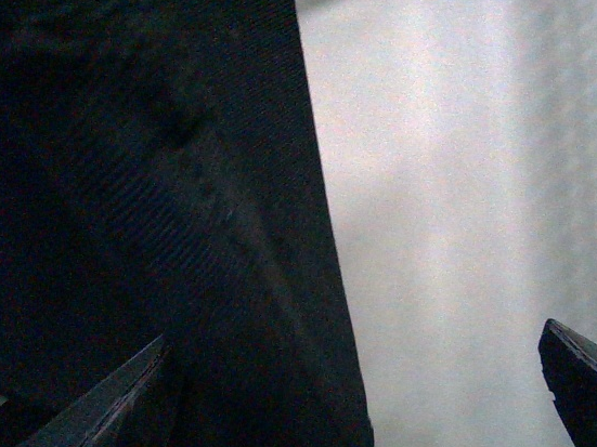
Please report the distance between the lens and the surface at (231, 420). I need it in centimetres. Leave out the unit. 9.1
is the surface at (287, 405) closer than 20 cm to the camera yes
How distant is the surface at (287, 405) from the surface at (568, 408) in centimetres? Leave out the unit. 6.0
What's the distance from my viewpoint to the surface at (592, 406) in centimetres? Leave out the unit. 7.9
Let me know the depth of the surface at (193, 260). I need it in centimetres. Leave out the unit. 7.9
